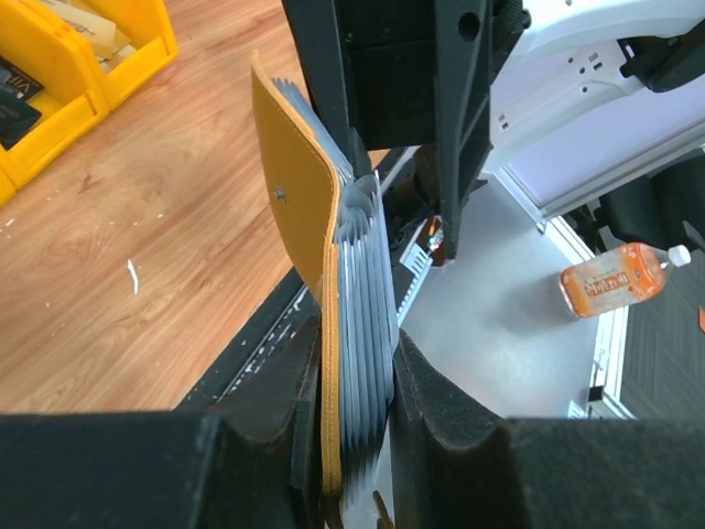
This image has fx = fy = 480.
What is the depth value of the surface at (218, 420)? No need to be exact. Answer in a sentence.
From where the picture was taken, the surface at (218, 420) is about 40 millimeters away.
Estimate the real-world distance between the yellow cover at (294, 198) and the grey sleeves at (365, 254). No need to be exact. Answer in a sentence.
Going straight from the yellow cover at (294, 198) to the grey sleeves at (365, 254) covers 48 millimeters.
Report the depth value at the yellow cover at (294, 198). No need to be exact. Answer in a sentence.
Relative to the camera, the yellow cover at (294, 198) sits at a depth of 162 millimeters.
